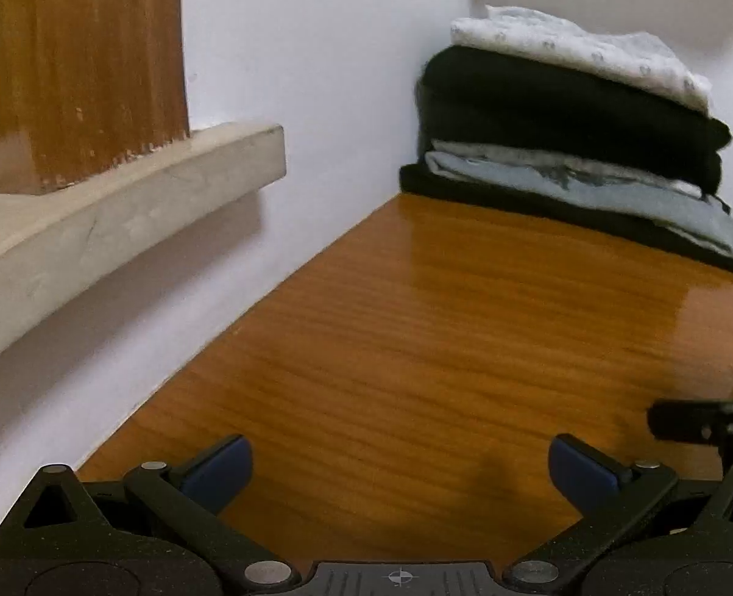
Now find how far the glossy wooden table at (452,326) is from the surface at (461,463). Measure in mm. 101mm
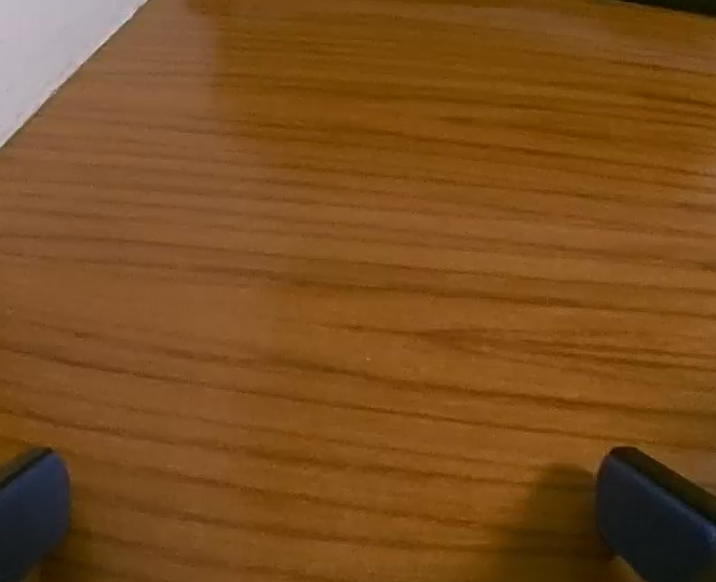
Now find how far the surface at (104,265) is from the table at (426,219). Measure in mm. 91mm
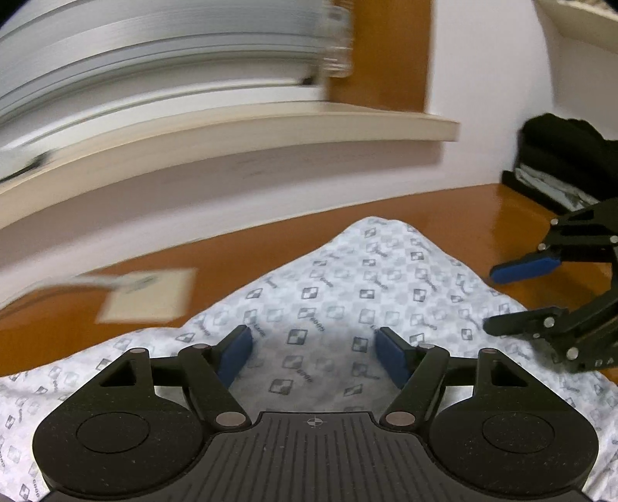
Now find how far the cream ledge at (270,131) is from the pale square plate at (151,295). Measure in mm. 149mm
